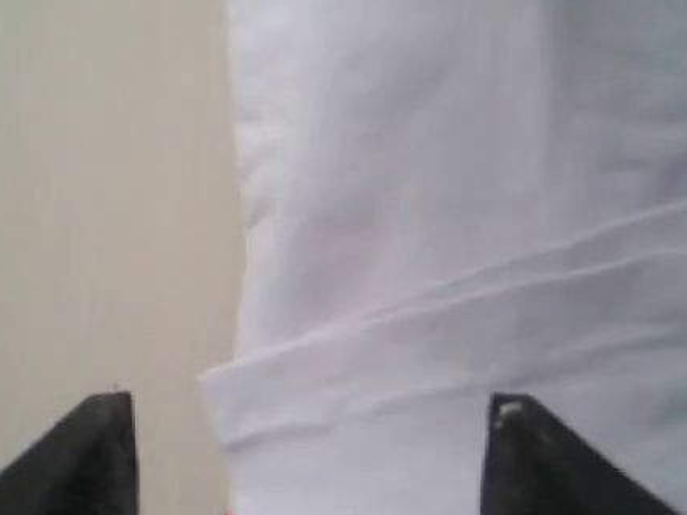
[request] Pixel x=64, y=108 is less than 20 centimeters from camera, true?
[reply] Nope
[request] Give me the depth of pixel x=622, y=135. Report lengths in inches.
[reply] 6.8 inches
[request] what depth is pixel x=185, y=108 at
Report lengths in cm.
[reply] 25.5 centimeters
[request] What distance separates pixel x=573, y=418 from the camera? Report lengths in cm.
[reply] 18.9 centimeters
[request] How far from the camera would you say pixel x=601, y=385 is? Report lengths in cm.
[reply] 18.7 centimeters
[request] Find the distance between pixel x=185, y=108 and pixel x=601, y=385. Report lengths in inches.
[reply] 6.0 inches
